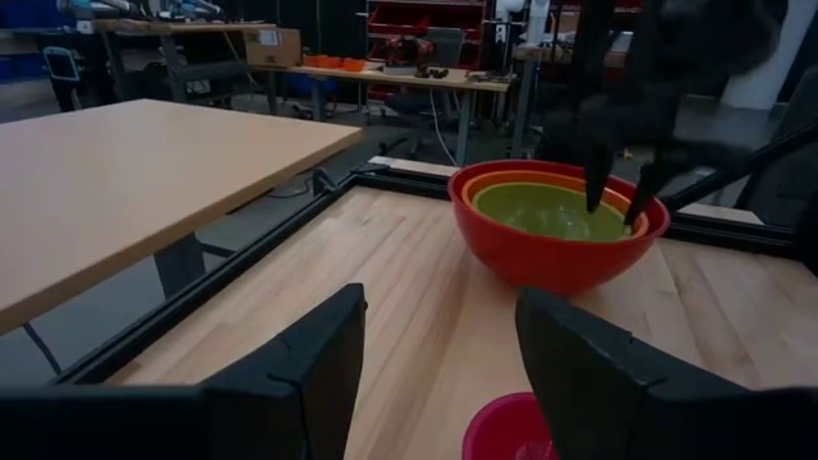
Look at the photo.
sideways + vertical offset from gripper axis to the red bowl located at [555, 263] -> 13.8 centimetres to the right, then 12.0 centimetres down
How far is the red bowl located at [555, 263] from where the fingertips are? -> 34.9 centimetres
